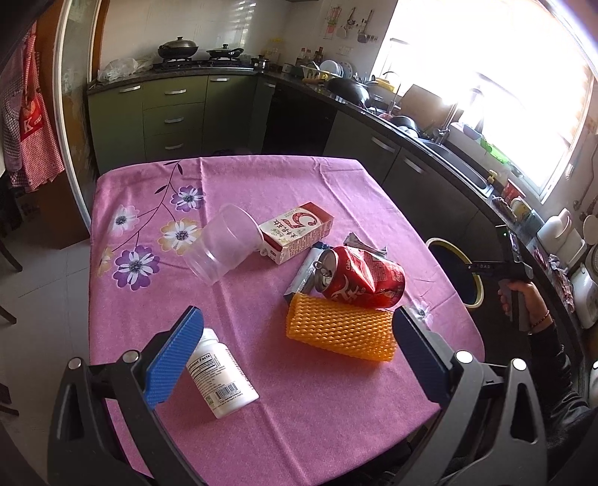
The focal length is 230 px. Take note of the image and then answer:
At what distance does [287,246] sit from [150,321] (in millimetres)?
200

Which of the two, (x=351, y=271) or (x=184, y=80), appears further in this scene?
(x=184, y=80)

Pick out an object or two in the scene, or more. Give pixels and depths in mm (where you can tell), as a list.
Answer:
- bin [456, 272]: 582 mm
- crushed red can [363, 280]: 254 mm
- tipped clear cup [224, 243]
- white pill bottle [224, 381]: 165 mm
- pink table [262, 180]: 445 mm
- orange foam net [340, 329]

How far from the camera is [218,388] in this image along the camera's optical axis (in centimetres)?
16.0

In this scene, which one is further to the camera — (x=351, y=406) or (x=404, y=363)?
(x=404, y=363)

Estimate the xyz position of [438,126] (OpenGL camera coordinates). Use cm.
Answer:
(77.5, 65.0, -96.3)

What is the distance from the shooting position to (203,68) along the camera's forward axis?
3.727ft

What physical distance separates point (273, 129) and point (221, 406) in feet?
5.283

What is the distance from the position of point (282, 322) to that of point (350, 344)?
0.085 m

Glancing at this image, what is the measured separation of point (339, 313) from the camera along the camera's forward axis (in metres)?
0.249

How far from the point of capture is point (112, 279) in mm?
231

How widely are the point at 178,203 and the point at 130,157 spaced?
1.465 metres

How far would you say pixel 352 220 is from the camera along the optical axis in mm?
434

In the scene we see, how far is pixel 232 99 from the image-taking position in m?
1.430

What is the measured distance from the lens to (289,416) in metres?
0.189

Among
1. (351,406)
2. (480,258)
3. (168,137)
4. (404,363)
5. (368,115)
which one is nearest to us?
(351,406)

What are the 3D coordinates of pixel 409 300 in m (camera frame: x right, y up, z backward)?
(0.183, -0.089, -0.334)

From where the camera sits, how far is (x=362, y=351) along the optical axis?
0.773ft
